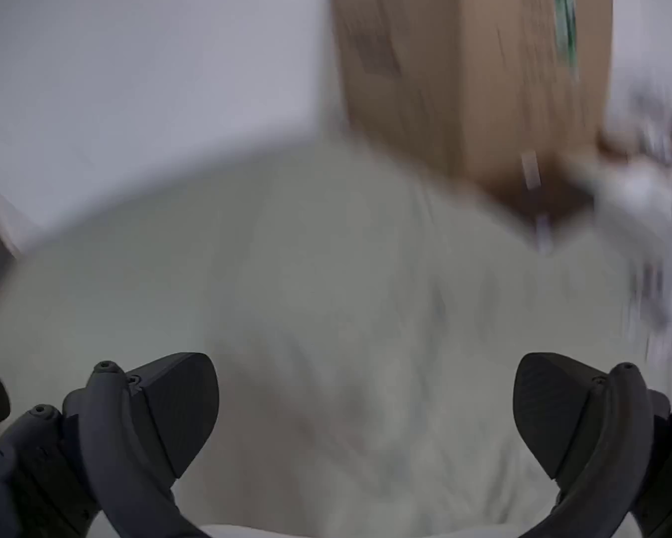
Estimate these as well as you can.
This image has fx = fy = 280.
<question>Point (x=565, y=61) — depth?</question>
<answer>Roughly 0.32 meters from the viewpoint.</answer>
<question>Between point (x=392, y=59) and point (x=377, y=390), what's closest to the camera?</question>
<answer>The nearer one is point (x=377, y=390).</answer>
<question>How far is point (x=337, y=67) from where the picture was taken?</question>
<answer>Close to 0.77 meters.</answer>
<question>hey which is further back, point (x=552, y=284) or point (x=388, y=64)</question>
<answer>I think point (x=388, y=64).</answer>
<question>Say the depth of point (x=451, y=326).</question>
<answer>It's 0.32 meters away.</answer>
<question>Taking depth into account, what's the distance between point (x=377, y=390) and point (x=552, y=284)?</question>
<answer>About 0.28 meters, straight-line.</answer>
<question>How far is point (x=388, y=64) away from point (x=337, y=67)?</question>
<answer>Estimated: 0.36 meters.</answer>
